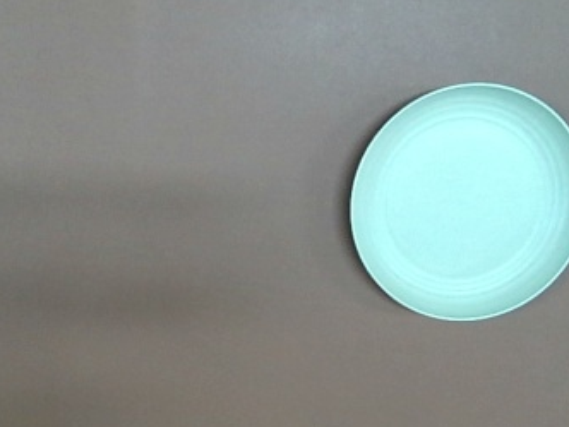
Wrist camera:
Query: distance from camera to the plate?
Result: 25 in.
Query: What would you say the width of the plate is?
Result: 9 in.
